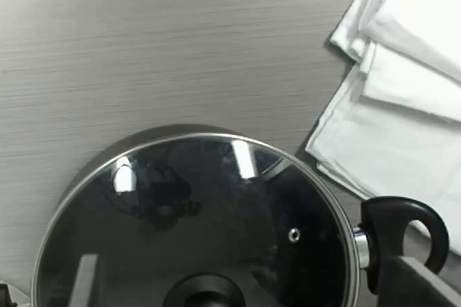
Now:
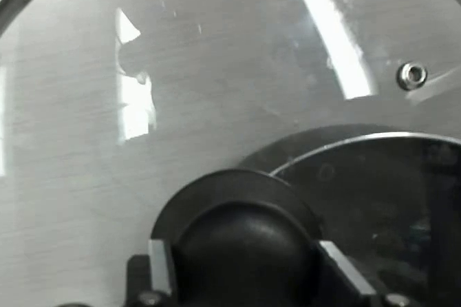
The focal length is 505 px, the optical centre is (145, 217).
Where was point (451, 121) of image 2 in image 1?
[286, 129]
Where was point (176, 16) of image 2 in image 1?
[61, 13]
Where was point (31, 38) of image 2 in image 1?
out of view
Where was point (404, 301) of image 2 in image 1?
on the gripper
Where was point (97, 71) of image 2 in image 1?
out of view
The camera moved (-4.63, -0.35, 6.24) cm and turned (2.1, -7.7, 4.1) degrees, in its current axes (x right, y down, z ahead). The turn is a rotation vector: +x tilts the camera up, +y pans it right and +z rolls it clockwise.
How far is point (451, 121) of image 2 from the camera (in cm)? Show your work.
Same point in image 1: (286, 129)
Lens distortion: small
Without the rotation = (286, 129) rotated by (-2.1, 7.7, -4.1) degrees = (355, 132)
Parallax in x = 355 − 451 = -96 px
Pixels from centre = 355 − 145 = 210 px
Depth = (focal length × move right − pixels from centre × move ahead) / parallax = (505 × (-4.63) − 210 × 6.24) / (-96) = (-2338.15 − 1310.4) / (-96) = -3648.55 / (-96) = 38.0 cm
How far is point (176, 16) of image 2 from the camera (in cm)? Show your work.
Same point in image 1: (61, 13)
Lens distortion: small
Without the rotation = (61, 13) rotated by (-2.1, 7.7, -4.1) degrees = (117, 41)
Parallax in x = 117 − 176 = -59 px
Pixels from centre = 117 − 145 = -28 px
Depth = (focal length × move right − pixels from centre × move ahead) / parallax = (505 × (-4.63) − (-28) × 6.24) / (-59) = (-2338.15 − (-174.72)) / (-59) = -2163.43 / (-59) = 36.7 cm
